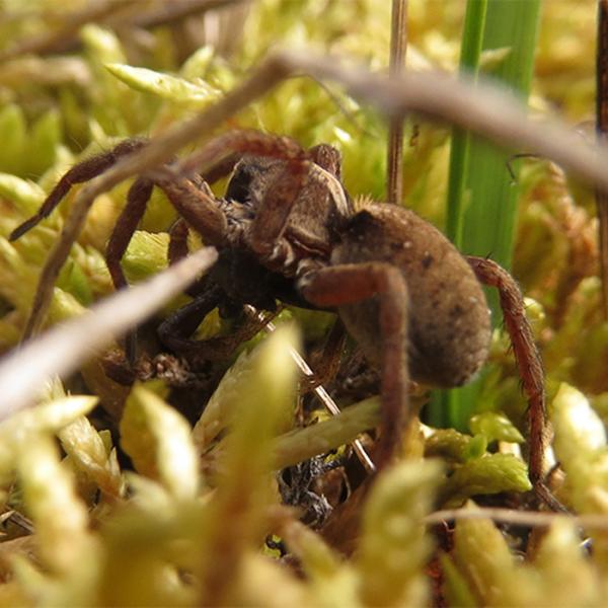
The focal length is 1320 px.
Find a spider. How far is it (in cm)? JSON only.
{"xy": [326, 269], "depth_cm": 4.8}
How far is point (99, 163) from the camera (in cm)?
4.9
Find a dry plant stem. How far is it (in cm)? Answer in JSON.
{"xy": [318, 391], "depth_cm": 4.9}
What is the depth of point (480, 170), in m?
0.056
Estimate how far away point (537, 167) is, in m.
0.063
